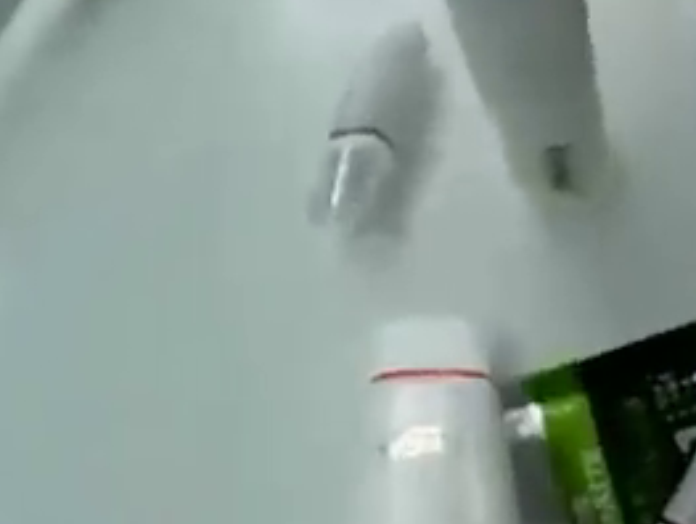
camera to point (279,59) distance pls Looking through the camera, point (279,59) is about 36.7 centimetres away.
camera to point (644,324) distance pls Looking through the camera, point (644,324) is about 18.3 centimetres away.
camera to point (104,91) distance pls Looking through the camera, point (104,91) is about 49.7 centimetres away.
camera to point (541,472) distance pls Looking through the camera, point (541,472) is about 17.3 centimetres away.
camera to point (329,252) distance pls Looking through the camera, point (329,252) is about 26.4 centimetres away.
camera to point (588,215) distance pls Looking through the camera, point (588,215) is about 21.4 centimetres away.
